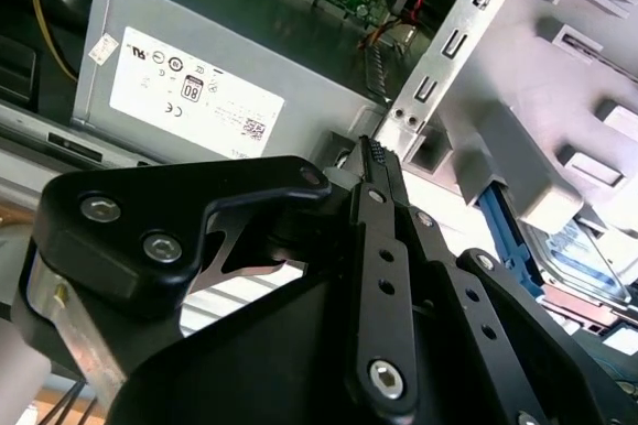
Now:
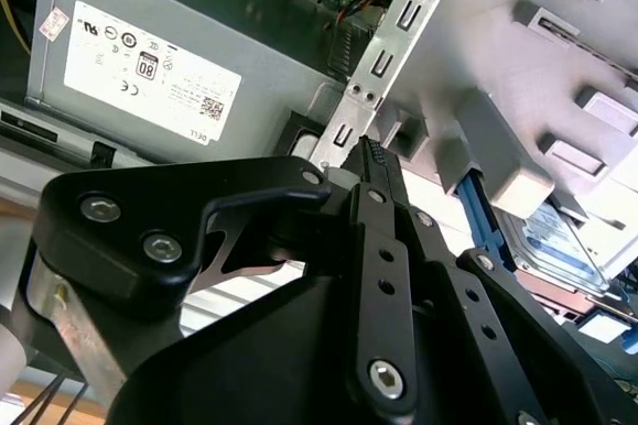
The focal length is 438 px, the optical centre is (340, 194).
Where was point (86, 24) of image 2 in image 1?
[134, 49]
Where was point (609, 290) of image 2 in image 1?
[632, 302]
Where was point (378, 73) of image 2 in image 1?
[421, 98]
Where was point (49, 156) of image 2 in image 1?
hidden
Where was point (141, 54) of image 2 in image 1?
[187, 77]
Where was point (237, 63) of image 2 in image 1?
[281, 86]
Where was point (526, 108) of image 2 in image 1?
[546, 121]
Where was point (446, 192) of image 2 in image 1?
[468, 203]
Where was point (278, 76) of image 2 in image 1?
[320, 99]
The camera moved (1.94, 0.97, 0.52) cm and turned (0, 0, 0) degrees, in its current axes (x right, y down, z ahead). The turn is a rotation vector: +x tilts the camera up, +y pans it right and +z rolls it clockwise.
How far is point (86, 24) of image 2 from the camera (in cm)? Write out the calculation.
In image 1: (134, 49)
Lens distortion: small
Corrected for the turn = (134, 49) rotated by (0, 0, 0) degrees = (134, 49)
Parallax in x = 134 - 86 = 48 px
Pixels from centre = 134 - 340 = -206 px
Depth = (focal length · move right - pixels from centre · move ahead) / parallax = (438 · 1.94 - (-206) · 0.52) / 48 = (849.72 - (-107.12)) / 48 = 956.84 / 48 = 19.9 cm
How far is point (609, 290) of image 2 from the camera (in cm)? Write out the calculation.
In image 1: (632, 302)
Lens distortion: small
Corrected for the turn = (632, 302) rotated by (0, 0, 0) degrees = (632, 302)
Parallax in x = 632 - 609 = 23 px
Pixels from centre = 632 - 340 = 292 px
Depth = (focal length · move right - pixels from centre · move ahead) / parallax = (438 · 1.94 - 292 · 0.52) / 23 = (849.72 - 151.84) / 23 = 697.88 / 23 = 30.3 cm
